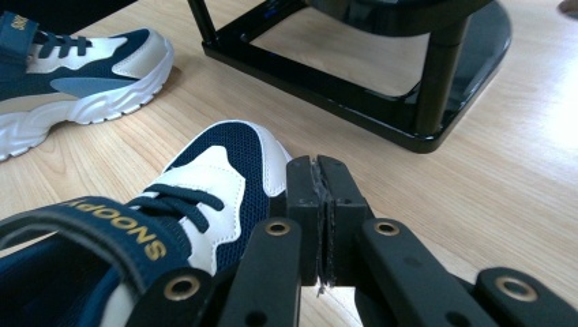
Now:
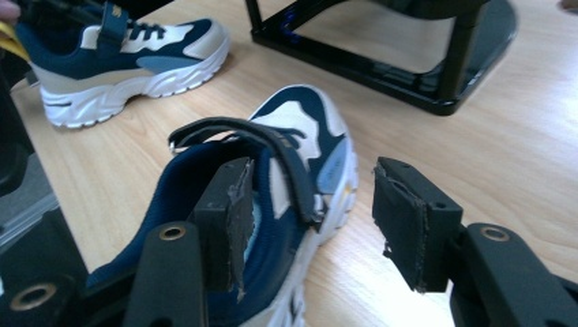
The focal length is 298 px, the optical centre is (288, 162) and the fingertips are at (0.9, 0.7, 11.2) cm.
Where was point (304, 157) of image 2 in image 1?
[211, 243]
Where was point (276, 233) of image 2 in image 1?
out of view
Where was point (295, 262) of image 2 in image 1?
out of view
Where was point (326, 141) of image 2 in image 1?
[255, 207]
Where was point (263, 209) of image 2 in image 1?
out of view
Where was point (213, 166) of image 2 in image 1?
[43, 284]
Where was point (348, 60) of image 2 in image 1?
[311, 79]
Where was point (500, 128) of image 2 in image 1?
[492, 170]
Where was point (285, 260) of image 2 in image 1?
out of view
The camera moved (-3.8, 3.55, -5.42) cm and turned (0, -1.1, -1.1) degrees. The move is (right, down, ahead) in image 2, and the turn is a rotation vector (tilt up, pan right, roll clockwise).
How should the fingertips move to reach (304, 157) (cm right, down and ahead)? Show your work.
In image 1: (211, 243)
Lens distortion: small
With the camera's turn undone = (211, 243) rotated by (0, 1.1, 1.1) degrees = (216, 241)
Parallax in x = 216 - 304 = -88 px
Pixels from centre = 216 - 288 = -72 px
Depth = (focal length * move right - pixels from centre * move ahead) / parallax = (298 * (-3.8) - (-72) * (-5.42)) / (-88) = (-1132.4 - 390.24) / (-88) = -1522.64 / (-88) = 17.3 cm
Right of the camera = (x - centre x) * depth / focal length = (304 - 288) * 17.3 / 298 = 0.9 cm
Down from the camera = (y - centre y) * depth / focal length = (157 - 162) * 17.3 / 298 = -0.3 cm
From the fingertips = (right, down, depth) - fingertips = (0.9, -0.3, 17.3) - (0.9, 0.7, 11.2) = (0.0, -1.0, 6.1) cm
Between the fingers? no
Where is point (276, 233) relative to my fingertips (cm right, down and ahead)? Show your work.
In image 1: out of view, so can't triangulate
Depth ≈ 12.4 cm
Right of the camera = (x - centre x) * depth / focal length = (276 - 288) * 12.4 / 298 = -0.5 cm
Down from the camera = (y - centre y) * depth / focal length = (233 - 162) * 12.4 / 298 = 3.0 cm
From the fingertips = (right, down, depth) - fingertips = (-0.5, 3.0, 12.4) - (0.9, 0.7, 11.2) = (-1.4, 2.3, 1.2) cm
Between the fingers? no
